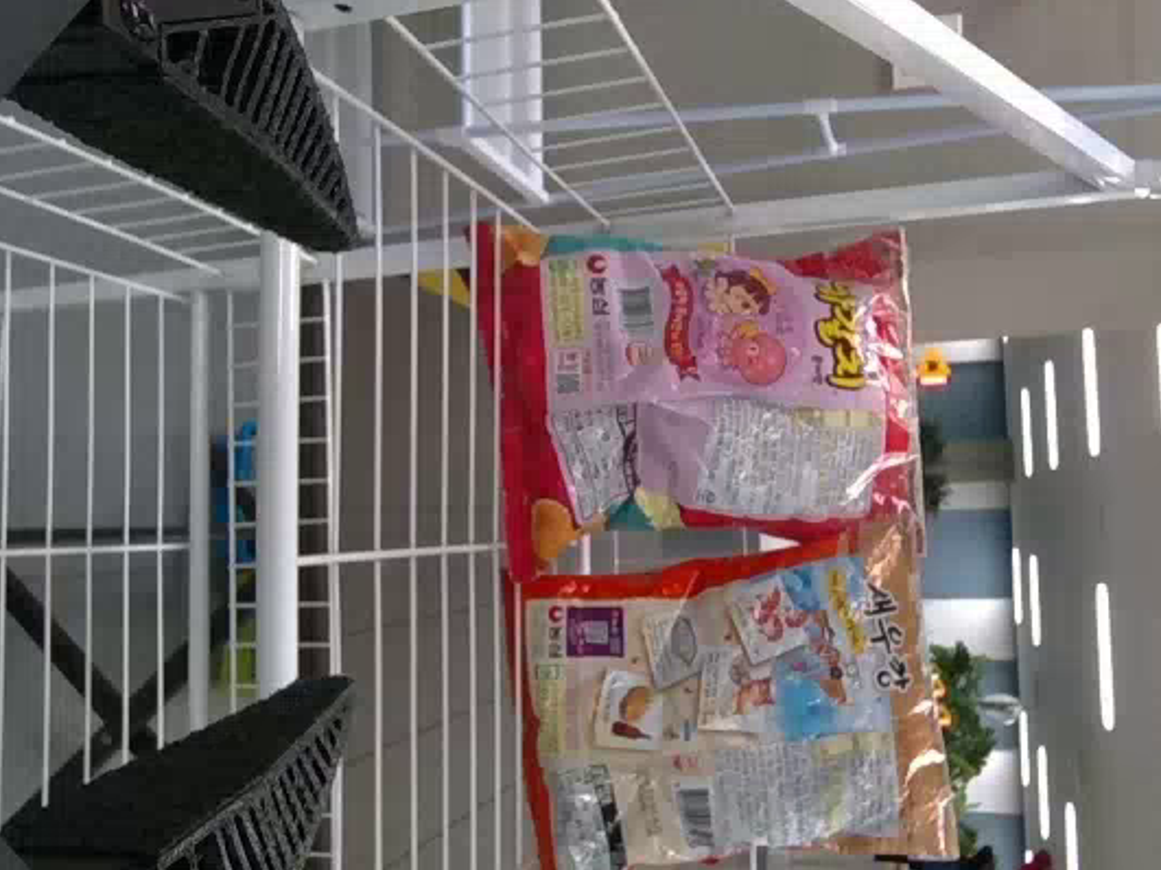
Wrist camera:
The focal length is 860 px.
the snack bag near (670, 748) longest visible dimension: 0.20 meters.
width across the snack bag near (670, 748): 0.14 meters.
the snack bag near (670, 748) z distance from camera: 0.41 meters.
